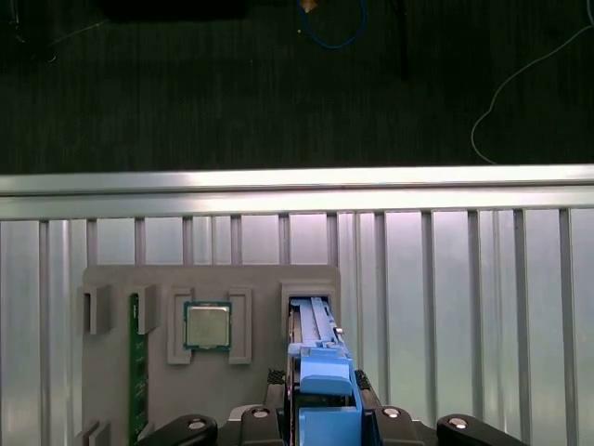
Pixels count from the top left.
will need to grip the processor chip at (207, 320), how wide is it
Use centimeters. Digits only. 3.4
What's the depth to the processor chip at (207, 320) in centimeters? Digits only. 28.1
